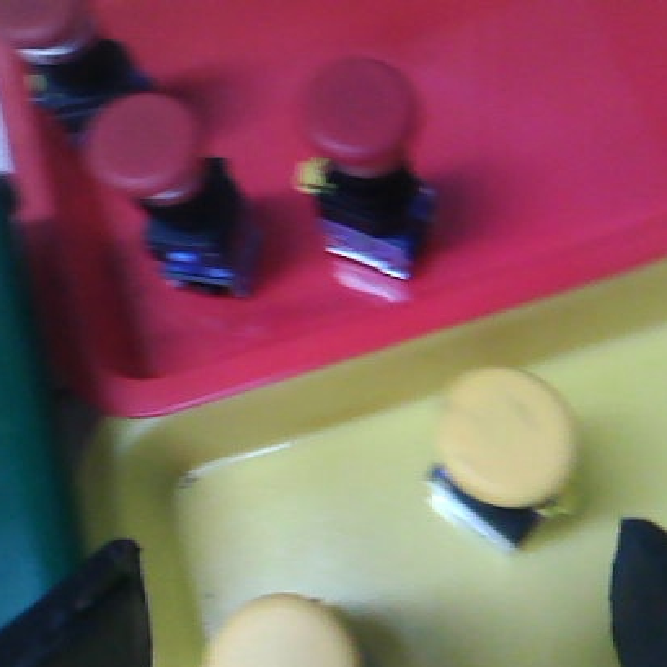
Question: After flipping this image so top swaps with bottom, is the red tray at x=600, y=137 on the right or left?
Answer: right

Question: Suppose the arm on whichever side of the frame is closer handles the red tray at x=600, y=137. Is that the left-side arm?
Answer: no

